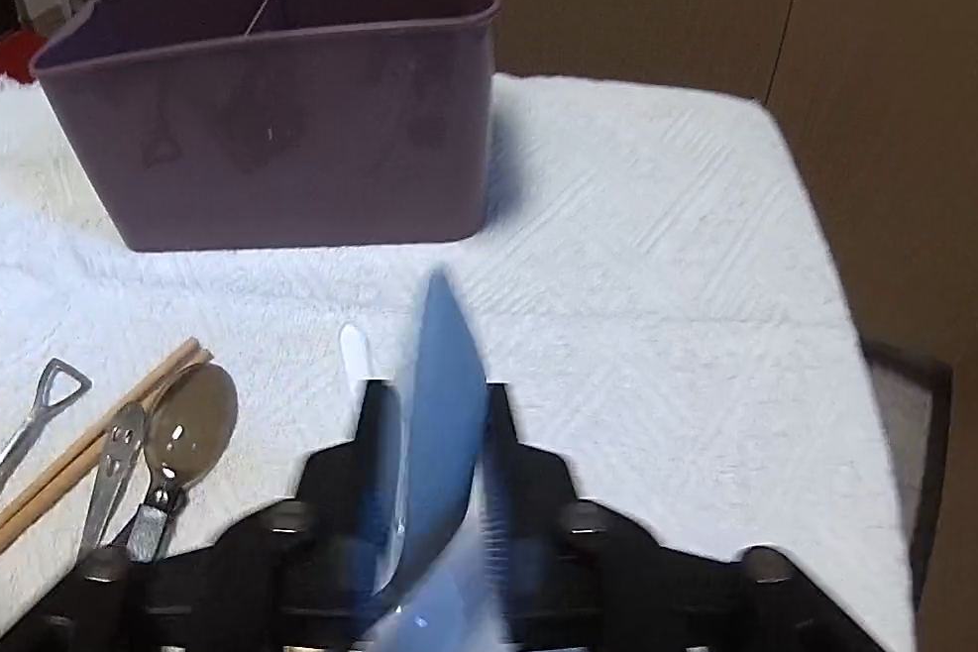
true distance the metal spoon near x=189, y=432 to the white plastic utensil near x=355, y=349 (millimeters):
71
